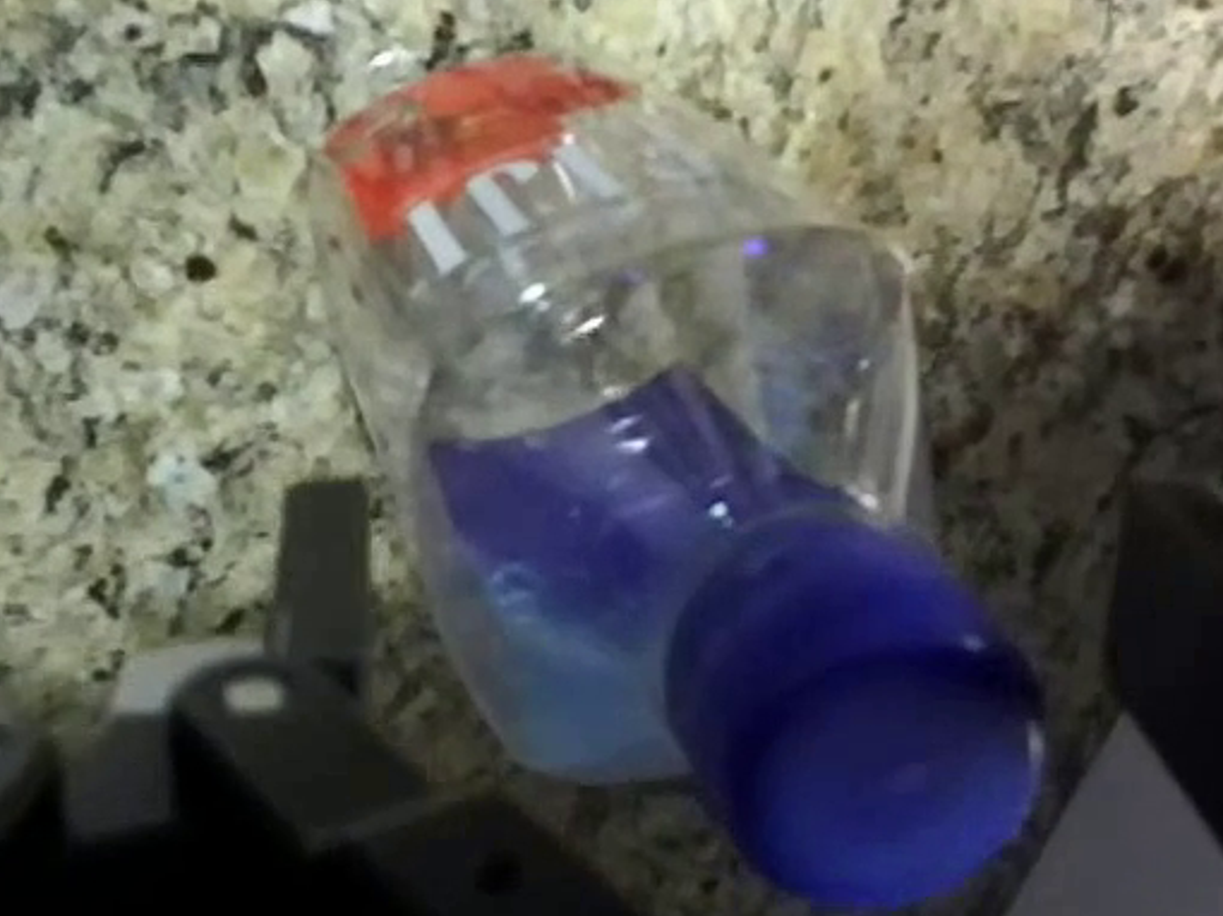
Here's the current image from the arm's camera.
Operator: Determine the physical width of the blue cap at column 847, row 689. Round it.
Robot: 3cm, roughly.
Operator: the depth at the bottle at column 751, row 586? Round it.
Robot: Somewhere near 16cm.
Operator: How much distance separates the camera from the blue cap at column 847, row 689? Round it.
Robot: That's 15cm.
